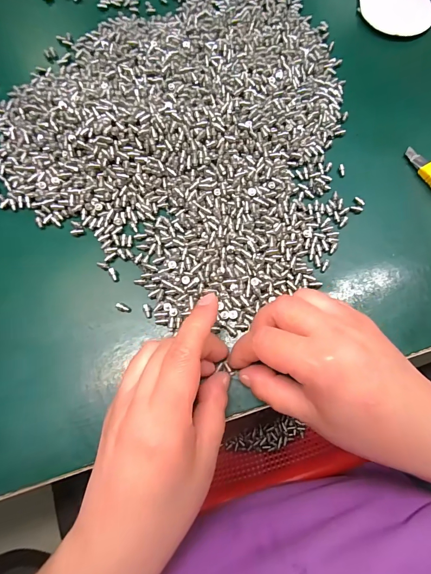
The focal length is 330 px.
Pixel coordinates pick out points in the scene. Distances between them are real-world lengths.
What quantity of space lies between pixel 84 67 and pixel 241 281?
258 mm

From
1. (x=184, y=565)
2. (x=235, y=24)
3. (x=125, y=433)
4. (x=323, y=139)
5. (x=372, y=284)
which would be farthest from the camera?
(x=235, y=24)

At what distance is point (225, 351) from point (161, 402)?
2.63 inches

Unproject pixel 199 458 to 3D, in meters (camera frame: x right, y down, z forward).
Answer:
(-0.007, 0.095, 0.192)

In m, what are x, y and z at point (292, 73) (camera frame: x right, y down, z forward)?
(0.073, -0.200, 0.294)

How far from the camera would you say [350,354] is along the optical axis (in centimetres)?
17.5

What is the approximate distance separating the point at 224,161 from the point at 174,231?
73 millimetres

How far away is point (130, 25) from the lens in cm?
32.4

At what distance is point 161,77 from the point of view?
0.294 m

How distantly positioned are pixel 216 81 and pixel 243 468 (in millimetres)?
370

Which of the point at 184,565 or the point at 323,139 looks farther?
the point at 323,139

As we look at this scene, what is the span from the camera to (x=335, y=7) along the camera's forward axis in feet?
1.052

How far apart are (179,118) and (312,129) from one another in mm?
117

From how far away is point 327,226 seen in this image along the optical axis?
0.851 ft

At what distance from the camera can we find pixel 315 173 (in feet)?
0.893

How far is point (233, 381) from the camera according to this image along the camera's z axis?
0.240 meters

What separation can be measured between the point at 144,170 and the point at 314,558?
0.287 metres

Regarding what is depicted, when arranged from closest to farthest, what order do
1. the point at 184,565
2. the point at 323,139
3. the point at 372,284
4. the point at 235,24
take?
the point at 184,565
the point at 372,284
the point at 323,139
the point at 235,24

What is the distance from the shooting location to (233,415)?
0.236 m

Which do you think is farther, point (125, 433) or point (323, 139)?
point (323, 139)

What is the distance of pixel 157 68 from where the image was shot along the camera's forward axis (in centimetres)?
29.8

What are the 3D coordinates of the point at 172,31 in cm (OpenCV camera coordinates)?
(-4.0, -24.9, 31.3)
